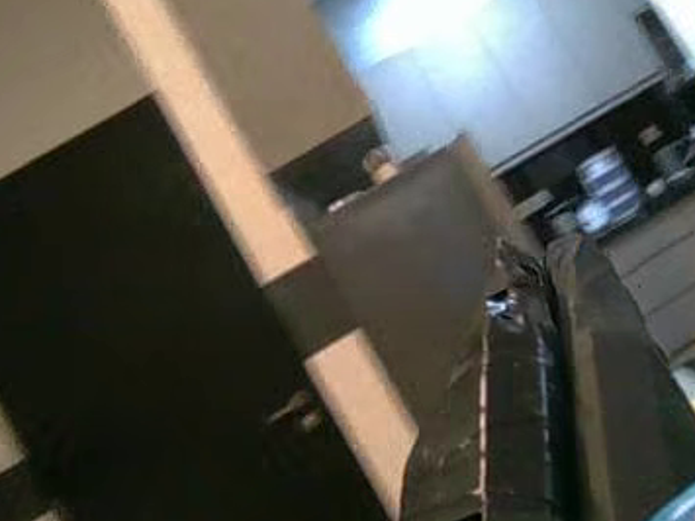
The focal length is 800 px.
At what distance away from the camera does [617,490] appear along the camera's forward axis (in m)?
0.063

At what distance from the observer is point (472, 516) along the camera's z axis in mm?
62

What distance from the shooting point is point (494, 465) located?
6.3 centimetres

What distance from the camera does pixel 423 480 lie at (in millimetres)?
68

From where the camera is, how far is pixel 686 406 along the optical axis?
76mm

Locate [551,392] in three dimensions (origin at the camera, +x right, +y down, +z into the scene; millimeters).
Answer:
(18, 12, 69)

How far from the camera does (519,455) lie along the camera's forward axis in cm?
6.4

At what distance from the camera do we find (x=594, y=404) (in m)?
0.068

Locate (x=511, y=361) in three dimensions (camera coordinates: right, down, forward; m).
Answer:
(0.015, 0.009, 0.073)

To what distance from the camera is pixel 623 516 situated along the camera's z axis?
0.212 feet

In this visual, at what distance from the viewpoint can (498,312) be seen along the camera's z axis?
0.265 ft
